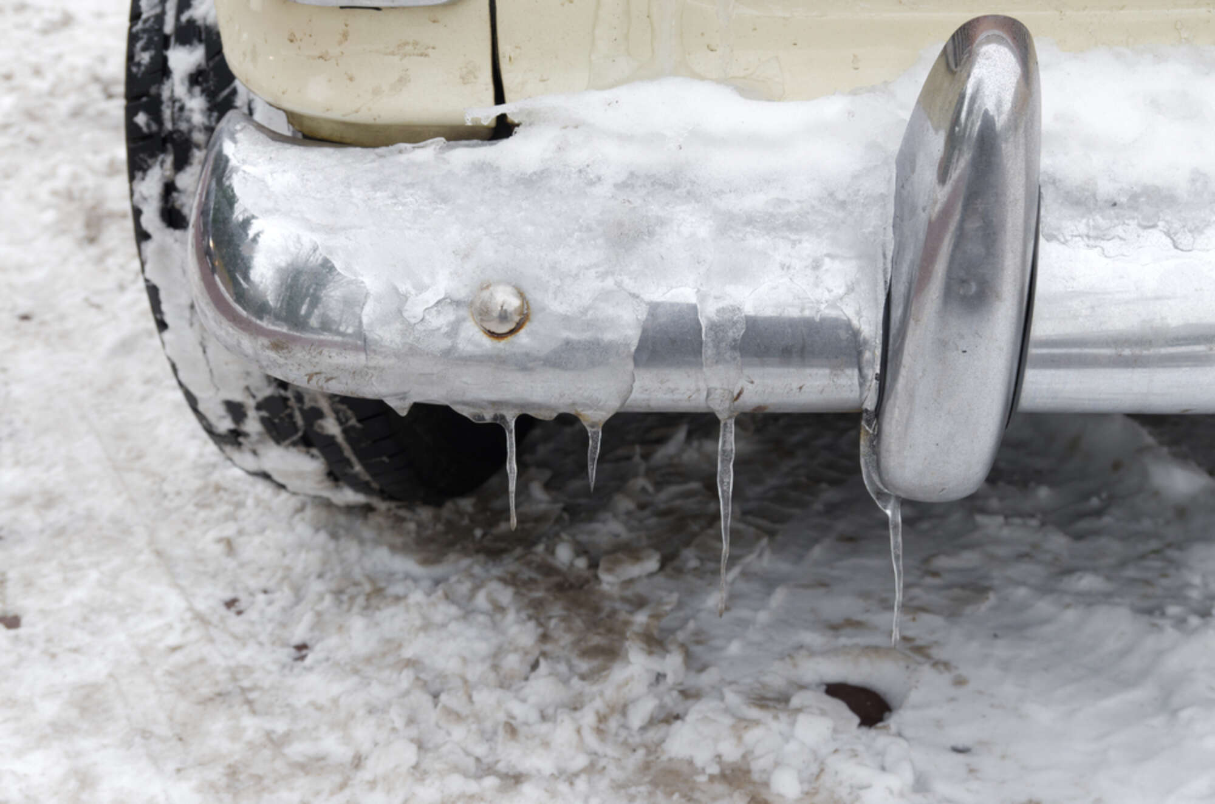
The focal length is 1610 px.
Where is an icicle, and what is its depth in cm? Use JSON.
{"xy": [887, 507], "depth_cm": 86.5}
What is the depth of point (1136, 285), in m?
0.768
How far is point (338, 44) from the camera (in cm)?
81.9
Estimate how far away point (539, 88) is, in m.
0.822
